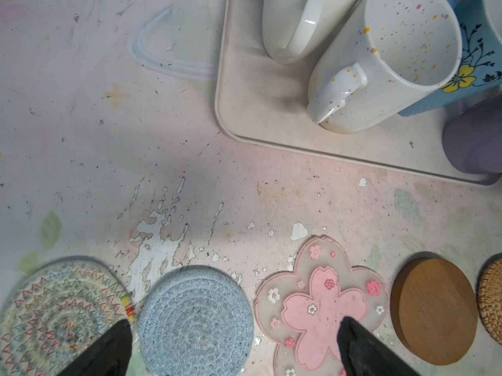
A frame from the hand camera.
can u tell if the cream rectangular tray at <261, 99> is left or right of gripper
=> Right, I think.
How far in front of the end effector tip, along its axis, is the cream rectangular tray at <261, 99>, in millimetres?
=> It's 201 mm.
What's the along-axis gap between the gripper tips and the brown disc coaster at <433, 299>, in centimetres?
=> 10.7 cm more.
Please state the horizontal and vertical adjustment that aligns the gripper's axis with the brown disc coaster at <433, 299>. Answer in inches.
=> Move the gripper 9.1 in to the right and 4.5 in down.
